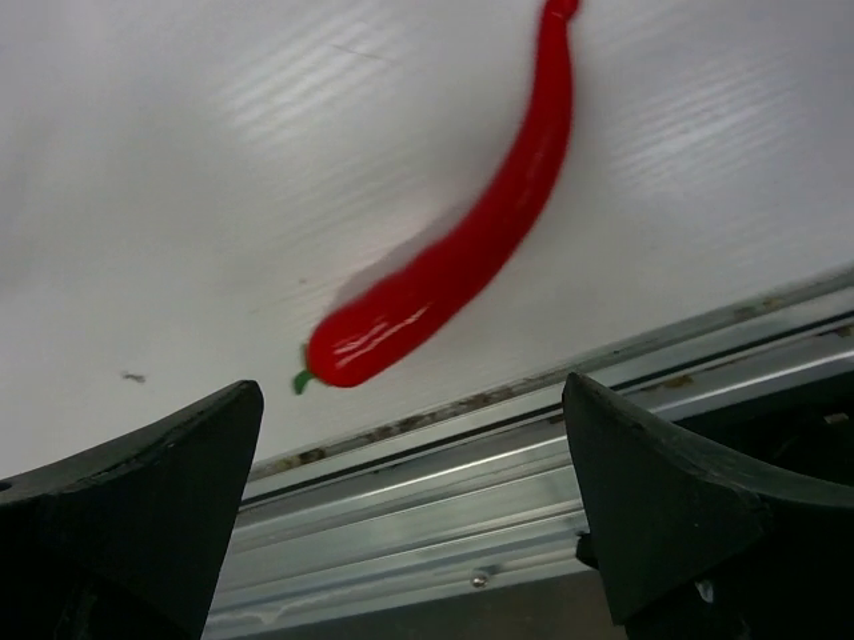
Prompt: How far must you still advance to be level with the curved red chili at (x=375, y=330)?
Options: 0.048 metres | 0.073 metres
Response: 0.048 metres

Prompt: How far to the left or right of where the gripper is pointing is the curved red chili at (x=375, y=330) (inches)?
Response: left 0.6 inches

